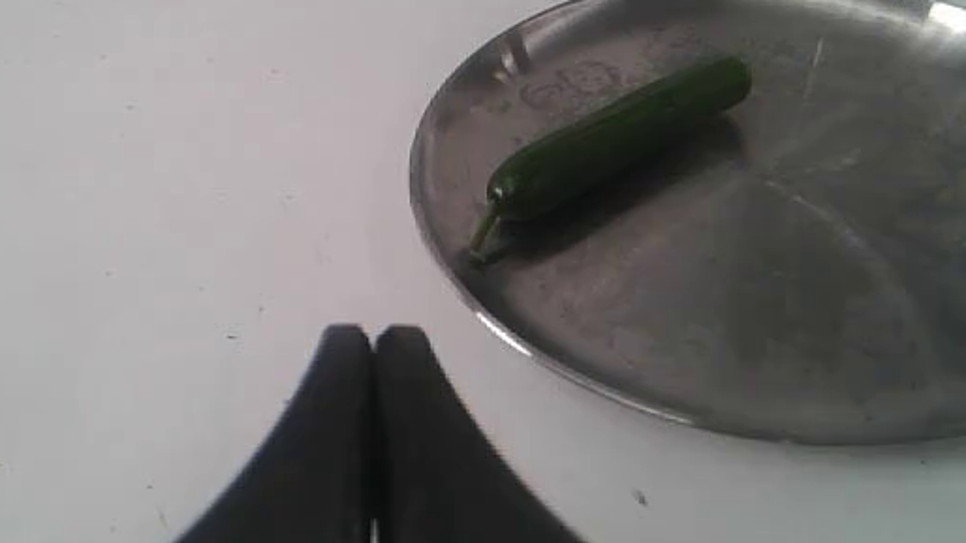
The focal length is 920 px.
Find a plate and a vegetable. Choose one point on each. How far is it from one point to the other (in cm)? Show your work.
Plate: at (741, 322), depth ≈ 26.6 cm
Vegetable: at (613, 136), depth ≈ 30.9 cm
Gap across the image ≈ 5.9 cm
Depth gap = 30.9 - 26.6 = 4.3 cm
Straight-line distance = √(gap across the image² + depth gap²) = √(5.9² + 4.3²) = 7.3 cm
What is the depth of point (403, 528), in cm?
7.5
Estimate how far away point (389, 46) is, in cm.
42.2
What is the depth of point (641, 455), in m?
0.236
